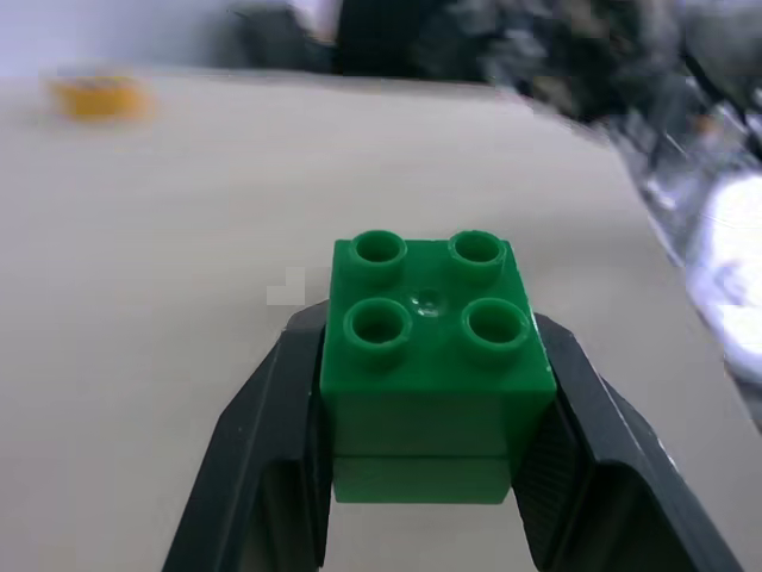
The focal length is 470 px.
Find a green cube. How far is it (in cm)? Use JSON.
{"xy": [437, 368], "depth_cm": 6.6}
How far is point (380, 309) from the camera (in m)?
0.070
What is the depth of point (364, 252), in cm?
8.2
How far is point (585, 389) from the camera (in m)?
0.067
